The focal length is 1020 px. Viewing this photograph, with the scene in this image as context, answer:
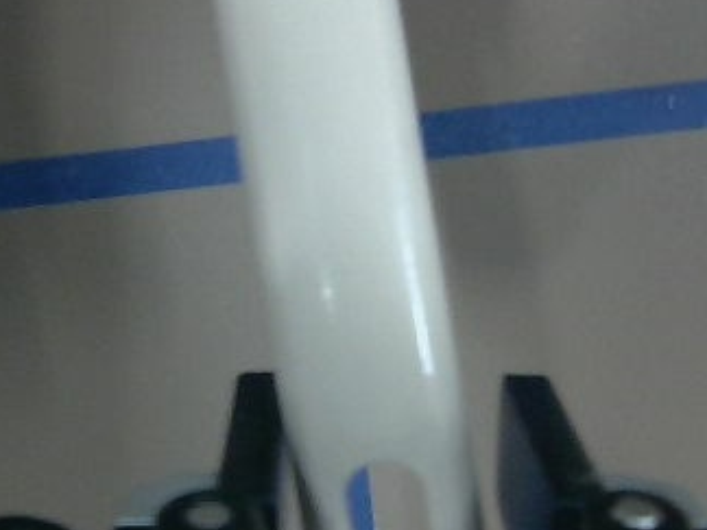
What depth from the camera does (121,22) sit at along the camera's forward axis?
185 mm

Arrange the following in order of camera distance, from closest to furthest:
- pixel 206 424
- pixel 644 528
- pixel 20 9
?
1. pixel 644 528
2. pixel 20 9
3. pixel 206 424

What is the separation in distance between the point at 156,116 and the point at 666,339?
0.12 m

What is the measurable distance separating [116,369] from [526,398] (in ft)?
0.34

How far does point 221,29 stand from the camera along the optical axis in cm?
12.8

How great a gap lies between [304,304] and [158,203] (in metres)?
0.08

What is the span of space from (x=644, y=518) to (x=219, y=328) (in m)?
0.12

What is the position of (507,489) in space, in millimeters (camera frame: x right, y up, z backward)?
(22, -32, -151)

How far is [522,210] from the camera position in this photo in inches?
8.14

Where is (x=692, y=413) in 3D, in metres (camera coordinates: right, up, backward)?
(0.075, -0.033, -0.231)

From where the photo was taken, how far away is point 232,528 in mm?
111

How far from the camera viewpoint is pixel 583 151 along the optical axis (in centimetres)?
20.2

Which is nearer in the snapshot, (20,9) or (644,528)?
(644,528)

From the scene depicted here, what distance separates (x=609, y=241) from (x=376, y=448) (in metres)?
0.10

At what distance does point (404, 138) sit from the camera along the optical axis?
0.428ft

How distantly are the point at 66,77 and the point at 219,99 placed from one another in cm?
2.9

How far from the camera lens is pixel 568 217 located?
0.683ft

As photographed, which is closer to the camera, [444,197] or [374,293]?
[374,293]

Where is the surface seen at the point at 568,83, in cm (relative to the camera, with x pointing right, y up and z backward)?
(4.1, 3.5, -19.6)

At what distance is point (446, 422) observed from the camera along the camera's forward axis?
0.446 ft

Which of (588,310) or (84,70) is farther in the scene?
(588,310)

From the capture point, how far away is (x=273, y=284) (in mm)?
132

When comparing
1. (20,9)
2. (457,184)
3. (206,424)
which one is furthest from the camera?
(206,424)
